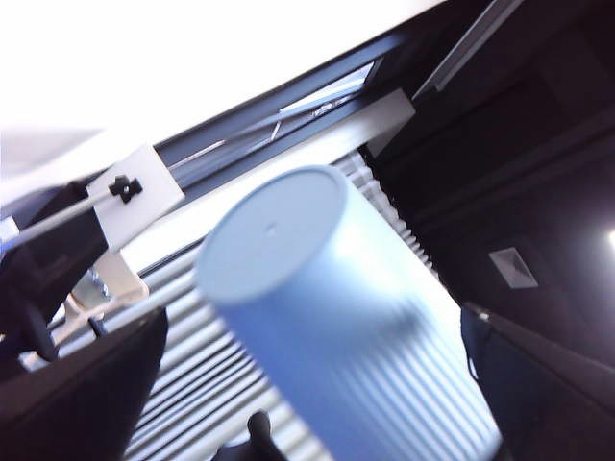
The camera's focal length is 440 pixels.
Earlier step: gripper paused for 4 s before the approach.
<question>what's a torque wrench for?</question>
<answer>It tightens a bolt or nut to a set torque.</answer>
<question>How would the gripper need to translate, in its own coordinates, for its tips to touch the pale blue cup at x=327, y=317? Use metres.</question>
<answer>Right 0.004m, then up 0.000m, then forward 0.000m.</answer>
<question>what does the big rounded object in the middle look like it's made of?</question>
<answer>It looks like smooth plastic.</answer>
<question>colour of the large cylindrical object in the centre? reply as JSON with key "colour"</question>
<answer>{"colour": "light blue"}</answer>
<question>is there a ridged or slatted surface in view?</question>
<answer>Yes, there's a pale surface with parallel ridges.</answer>
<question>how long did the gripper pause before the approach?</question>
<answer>It paused for 4 s.</answer>
